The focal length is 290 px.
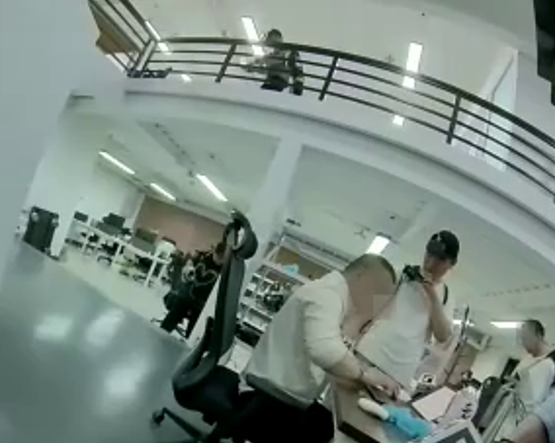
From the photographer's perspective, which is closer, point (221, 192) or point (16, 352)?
point (16, 352)

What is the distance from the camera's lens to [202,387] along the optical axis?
105.7cm

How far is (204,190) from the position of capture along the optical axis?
543.8 centimetres

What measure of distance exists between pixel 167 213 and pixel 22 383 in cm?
470.3

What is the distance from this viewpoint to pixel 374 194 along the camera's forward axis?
12.966 ft

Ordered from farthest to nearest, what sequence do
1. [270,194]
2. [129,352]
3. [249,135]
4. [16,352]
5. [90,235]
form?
[90,235] > [249,135] > [270,194] > [129,352] > [16,352]

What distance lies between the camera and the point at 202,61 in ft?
13.098

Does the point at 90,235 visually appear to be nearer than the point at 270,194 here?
No

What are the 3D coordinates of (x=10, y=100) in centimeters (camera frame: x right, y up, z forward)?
(-138.8, 82.9, 125.0)

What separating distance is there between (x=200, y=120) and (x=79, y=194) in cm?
275.3

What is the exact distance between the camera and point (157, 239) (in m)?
5.034

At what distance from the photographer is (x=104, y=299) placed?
3094 mm

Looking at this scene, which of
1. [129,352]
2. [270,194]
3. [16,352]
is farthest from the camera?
[270,194]

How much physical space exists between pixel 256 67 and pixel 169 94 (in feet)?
3.858

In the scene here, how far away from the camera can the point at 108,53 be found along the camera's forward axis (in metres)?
3.734

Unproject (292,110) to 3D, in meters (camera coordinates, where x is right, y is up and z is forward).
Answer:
(0.200, 1.226, 3.502)

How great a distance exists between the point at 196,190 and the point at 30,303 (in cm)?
386.5

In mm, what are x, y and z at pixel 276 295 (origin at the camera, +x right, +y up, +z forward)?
(13, -812, 3340)

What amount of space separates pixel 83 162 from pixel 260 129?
325.2 centimetres

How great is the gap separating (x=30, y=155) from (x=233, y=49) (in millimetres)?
3253

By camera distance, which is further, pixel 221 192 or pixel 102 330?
pixel 221 192

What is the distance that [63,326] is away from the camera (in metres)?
1.796

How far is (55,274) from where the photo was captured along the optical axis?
303.4 cm
